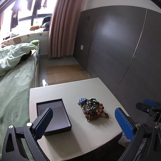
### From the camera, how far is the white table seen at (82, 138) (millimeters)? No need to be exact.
approximately 210 mm

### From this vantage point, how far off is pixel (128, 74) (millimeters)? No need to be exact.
approximately 612 mm

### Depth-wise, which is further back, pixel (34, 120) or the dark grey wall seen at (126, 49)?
the dark grey wall seen at (126, 49)

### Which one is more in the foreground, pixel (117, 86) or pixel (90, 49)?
pixel (117, 86)

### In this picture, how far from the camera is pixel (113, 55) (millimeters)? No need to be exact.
approximately 758 mm

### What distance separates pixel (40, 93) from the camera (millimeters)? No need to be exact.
approximately 338 mm

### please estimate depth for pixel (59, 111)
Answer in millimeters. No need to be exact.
approximately 277 mm

